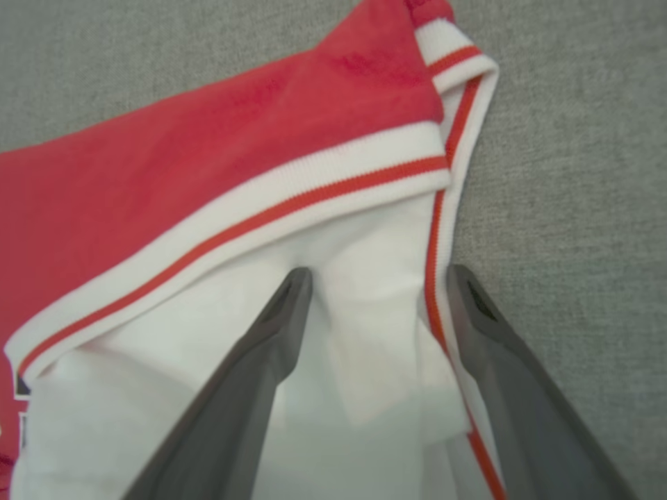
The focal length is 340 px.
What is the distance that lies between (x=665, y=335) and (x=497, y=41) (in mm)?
85

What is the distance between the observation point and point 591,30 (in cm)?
7.9

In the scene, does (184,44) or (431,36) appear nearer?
(431,36)

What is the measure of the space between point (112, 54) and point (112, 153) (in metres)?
0.047

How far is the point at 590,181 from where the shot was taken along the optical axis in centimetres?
7.8

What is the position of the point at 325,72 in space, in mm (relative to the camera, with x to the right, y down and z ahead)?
(-2, -47, 91)

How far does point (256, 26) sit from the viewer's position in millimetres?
115

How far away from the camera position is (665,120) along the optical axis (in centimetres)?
7.2

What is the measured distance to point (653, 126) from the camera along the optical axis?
2.87 inches

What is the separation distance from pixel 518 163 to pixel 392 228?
1.43 inches

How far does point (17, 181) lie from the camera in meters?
0.145

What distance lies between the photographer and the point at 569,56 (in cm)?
8.0

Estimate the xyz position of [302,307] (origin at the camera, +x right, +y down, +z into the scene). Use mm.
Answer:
(-8, 15, 91)

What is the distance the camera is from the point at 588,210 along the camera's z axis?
0.255 ft

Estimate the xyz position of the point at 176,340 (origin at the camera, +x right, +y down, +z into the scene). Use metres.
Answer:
(-0.049, 0.029, 0.113)

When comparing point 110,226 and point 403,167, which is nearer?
point 403,167

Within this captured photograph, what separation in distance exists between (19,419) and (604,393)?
212 millimetres

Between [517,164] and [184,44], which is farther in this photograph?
[184,44]

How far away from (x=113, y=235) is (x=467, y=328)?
117mm

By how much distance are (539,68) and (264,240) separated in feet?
0.281

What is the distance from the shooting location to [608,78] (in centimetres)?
7.7
